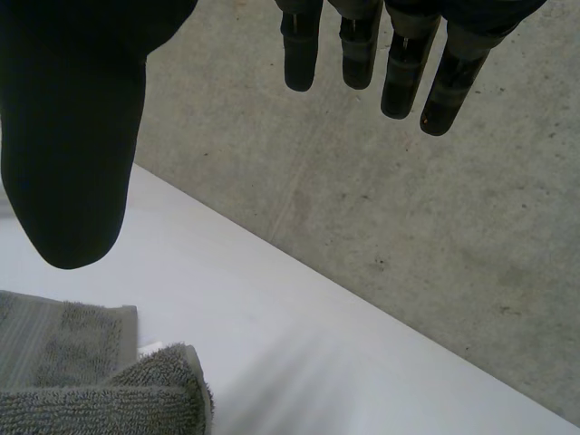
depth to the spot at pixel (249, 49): 0.700m.
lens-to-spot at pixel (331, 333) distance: 0.499m.
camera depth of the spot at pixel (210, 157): 0.760m.
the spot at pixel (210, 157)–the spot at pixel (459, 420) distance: 0.625m.
